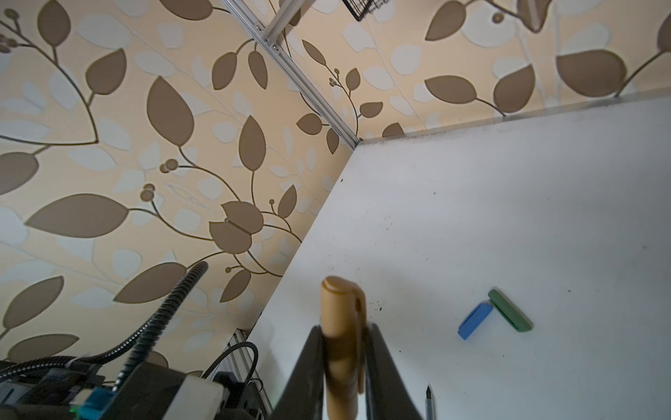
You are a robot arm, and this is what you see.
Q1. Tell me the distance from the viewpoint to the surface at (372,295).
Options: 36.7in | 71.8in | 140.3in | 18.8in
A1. 18.8in

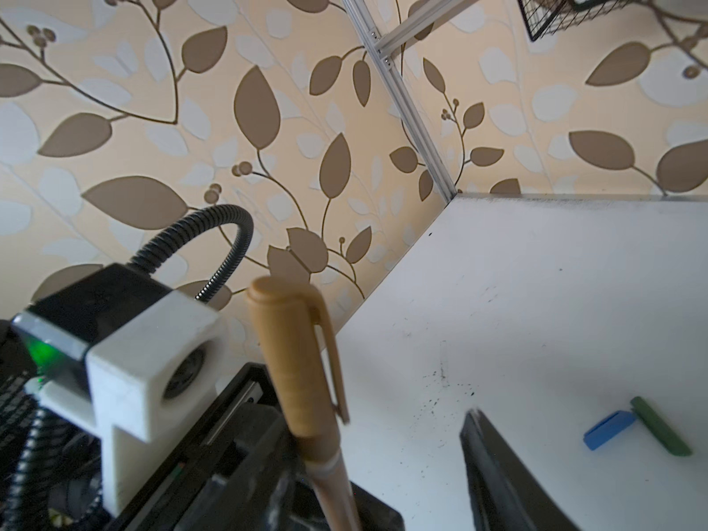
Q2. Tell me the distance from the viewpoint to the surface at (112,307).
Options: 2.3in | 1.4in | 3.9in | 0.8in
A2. 3.9in

